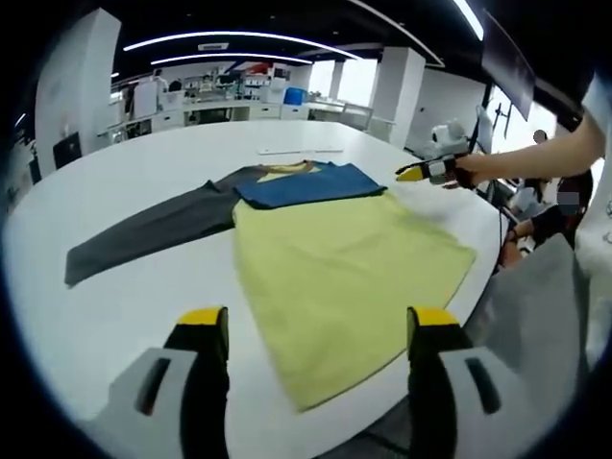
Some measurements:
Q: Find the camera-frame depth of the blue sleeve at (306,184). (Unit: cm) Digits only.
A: 39.3
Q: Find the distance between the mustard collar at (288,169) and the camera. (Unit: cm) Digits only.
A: 45.0
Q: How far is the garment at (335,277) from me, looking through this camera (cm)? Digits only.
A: 22.8
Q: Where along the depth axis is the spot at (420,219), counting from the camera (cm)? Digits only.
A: 35.9
